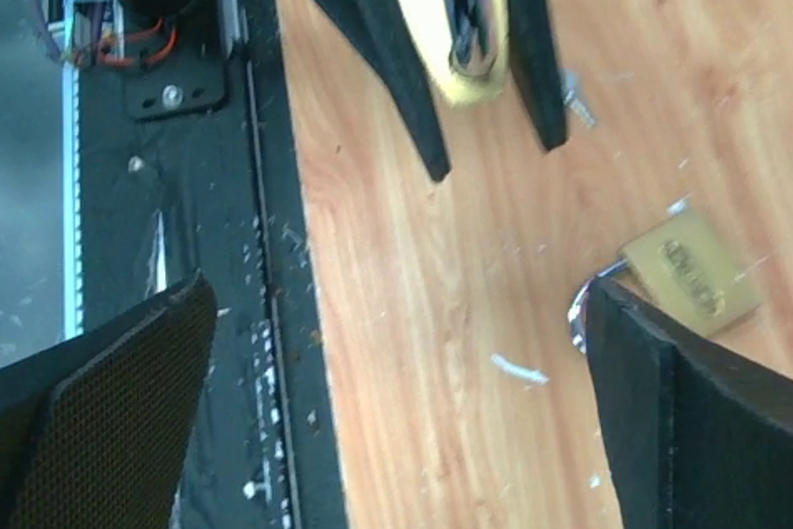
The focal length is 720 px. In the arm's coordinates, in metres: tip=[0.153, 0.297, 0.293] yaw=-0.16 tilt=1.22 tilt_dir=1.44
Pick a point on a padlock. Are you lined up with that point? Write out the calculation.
Padlock: pixel (678, 259)
Spot straight below the gripper: (452, 403)
Error right in the image ≈ 0.129 m
Error up in the image ≈ 0.078 m
Image right, in the arm's axes = (cos(yaw), sin(yaw)) = (cos(-0.16), sin(-0.16)) = (0.987, -0.159)
Image up, in the arm's axes = (-sin(yaw), cos(yaw)) = (0.159, 0.987)
Move = error right * image right + error up * image up = 0.129 * (0.987, -0.159) + 0.078 * (0.159, 0.987) = (0.140, 0.056) m
New position = tip + move = (0.153, 0.297) + (0.140, 0.056) = (0.293, 0.353) m
Length of the move = sqrt(0.140^2 + 0.056^2) = 0.151 m
Lined up (within 0.02 m)? 0.151 >= 0.02, so no
